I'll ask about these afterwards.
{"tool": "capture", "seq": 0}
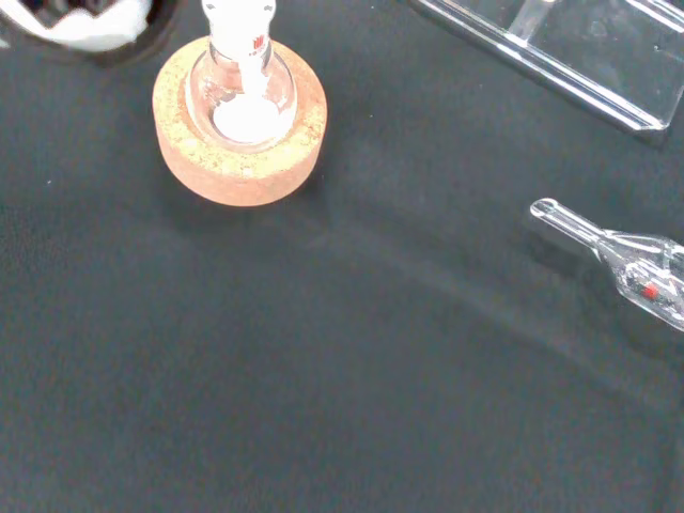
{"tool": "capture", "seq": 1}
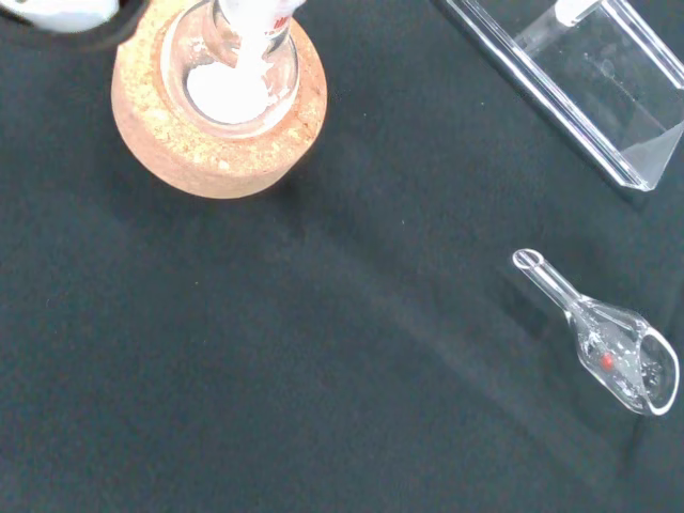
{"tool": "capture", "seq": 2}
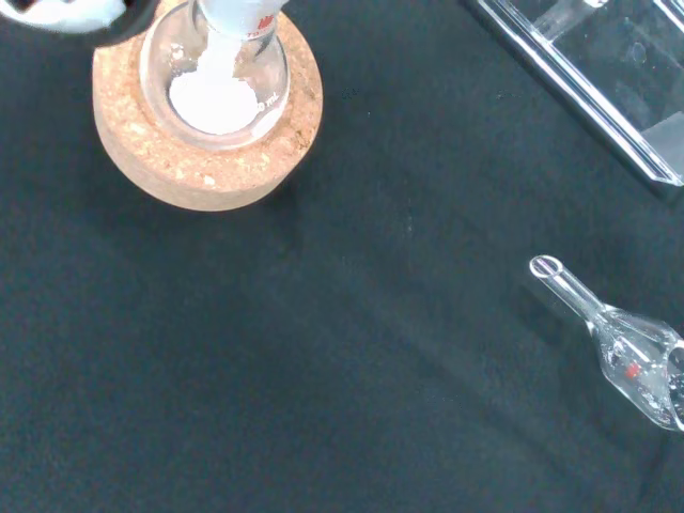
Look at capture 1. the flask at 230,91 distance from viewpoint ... 9 inches
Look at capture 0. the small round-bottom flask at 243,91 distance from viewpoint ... 11 inches
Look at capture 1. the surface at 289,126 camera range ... 10 inches
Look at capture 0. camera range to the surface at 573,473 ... 12 inches
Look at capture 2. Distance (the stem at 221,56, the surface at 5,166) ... 3 inches
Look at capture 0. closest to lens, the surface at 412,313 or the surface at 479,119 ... the surface at 412,313
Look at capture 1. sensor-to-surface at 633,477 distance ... 13 inches
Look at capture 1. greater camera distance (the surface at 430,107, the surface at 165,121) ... the surface at 430,107
